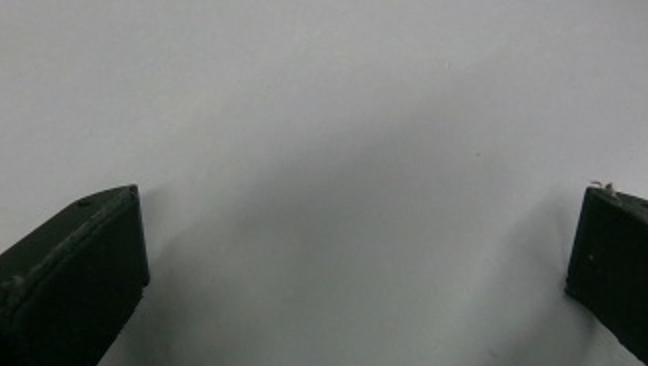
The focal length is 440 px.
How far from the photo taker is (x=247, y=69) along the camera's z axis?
0.434ft

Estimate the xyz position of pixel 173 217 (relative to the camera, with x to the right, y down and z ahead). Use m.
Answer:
(-0.039, 0.009, 0.111)

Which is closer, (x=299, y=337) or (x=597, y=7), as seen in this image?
(x=299, y=337)

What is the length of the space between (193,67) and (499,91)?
93mm

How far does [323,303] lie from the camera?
10.3cm

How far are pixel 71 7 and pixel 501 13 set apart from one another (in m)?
0.143

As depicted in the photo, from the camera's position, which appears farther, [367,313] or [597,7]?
[597,7]

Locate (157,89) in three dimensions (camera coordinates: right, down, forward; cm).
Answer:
(-5.0, -2.8, 12.9)

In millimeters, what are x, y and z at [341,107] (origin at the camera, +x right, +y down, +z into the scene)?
(5, -22, 127)

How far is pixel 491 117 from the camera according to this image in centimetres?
12.5

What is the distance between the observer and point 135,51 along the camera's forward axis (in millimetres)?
135

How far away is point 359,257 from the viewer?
10.8 centimetres

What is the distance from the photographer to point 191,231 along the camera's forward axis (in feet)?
0.361

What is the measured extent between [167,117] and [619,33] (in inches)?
5.65

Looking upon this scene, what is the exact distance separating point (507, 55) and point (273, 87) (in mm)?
73

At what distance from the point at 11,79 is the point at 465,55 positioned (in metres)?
0.141

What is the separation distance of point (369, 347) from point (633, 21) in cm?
13.3

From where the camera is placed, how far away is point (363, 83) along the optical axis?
0.427 feet

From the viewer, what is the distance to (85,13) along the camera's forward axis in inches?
5.54

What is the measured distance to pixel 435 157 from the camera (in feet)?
0.394

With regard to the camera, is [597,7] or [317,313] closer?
[317,313]
